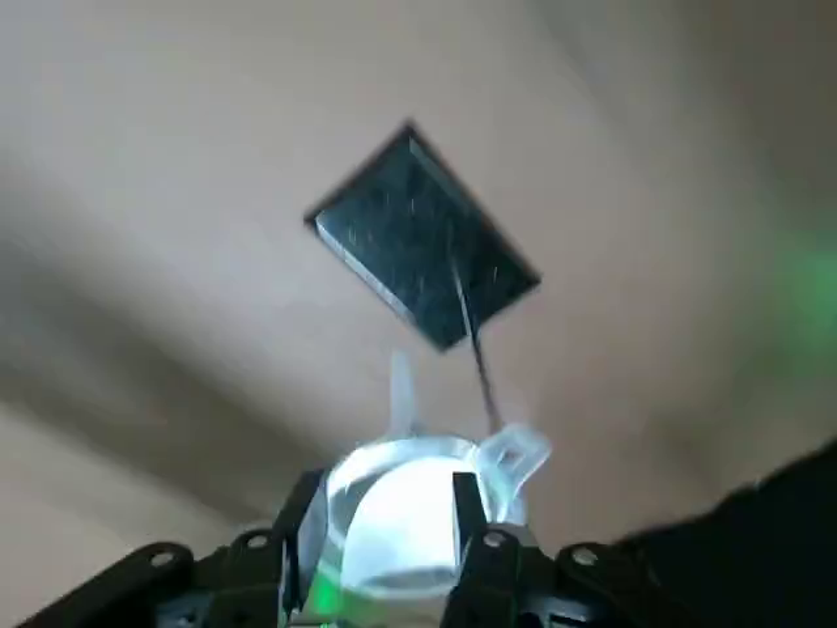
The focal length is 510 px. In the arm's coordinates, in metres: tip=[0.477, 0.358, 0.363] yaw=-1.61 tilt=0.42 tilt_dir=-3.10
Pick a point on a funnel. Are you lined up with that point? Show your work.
Funnel: at (514, 452)
Going straight down, the gripper lands at: (395, 180)
Gap right in the picture ≈ 0.045 m
Gap up in the picture ≈ -0.012 m
Picture right, in the arm's axes = (cos(yaw), sin(yaw)) = (cos(-1.61), sin(-1.61)) = (-0.039, -0.999)
Picture up, in the arm's axes = (-sin(yaw), cos(yaw)) = (0.999, -0.039)
Move = gap right × picture right + gap up × picture up = 0.045 × (-0.039, -0.999) + (-0.012) × (0.999, -0.039) = (-0.014, -0.044) m
Target = tip + move = (0.477, 0.358) + (-0.014, -0.044) = (0.463, 0.314) m
Length of the move = √((-0.014)² + (-0.044)²) = 0.046 m
Lined up (within 0.02 m)? 0.046 ≥ 0.02, so no
